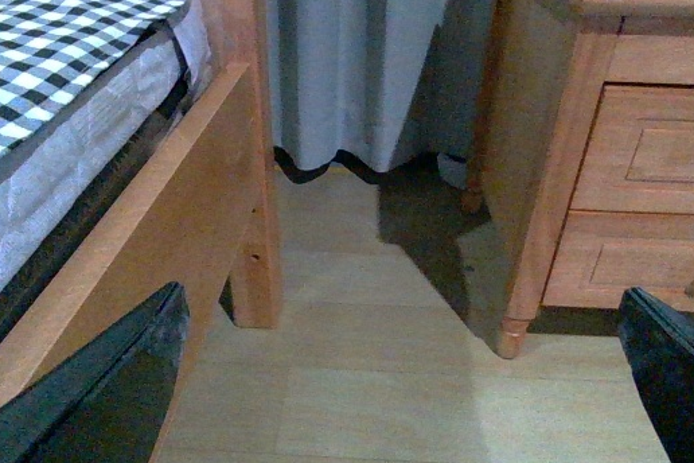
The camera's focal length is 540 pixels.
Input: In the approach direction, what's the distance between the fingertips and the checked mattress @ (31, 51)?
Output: 8.6in
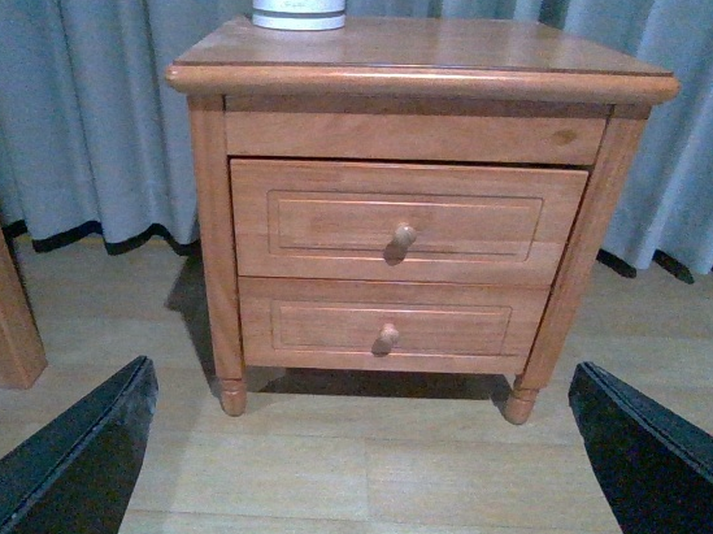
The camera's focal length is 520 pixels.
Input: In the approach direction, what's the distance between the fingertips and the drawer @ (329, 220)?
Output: 16.5in
